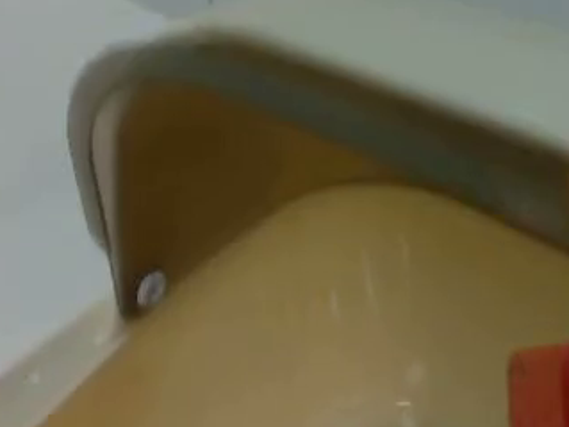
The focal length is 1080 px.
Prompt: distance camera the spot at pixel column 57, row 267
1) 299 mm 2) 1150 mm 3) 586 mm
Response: 3) 586 mm

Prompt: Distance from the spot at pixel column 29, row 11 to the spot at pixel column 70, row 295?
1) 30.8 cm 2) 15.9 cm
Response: 1) 30.8 cm

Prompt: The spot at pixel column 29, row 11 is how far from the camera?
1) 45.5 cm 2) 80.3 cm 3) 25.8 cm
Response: 2) 80.3 cm

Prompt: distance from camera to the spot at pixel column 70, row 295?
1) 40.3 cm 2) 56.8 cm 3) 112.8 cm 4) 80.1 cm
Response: 2) 56.8 cm

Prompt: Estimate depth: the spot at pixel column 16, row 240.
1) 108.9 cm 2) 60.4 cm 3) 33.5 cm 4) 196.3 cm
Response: 2) 60.4 cm

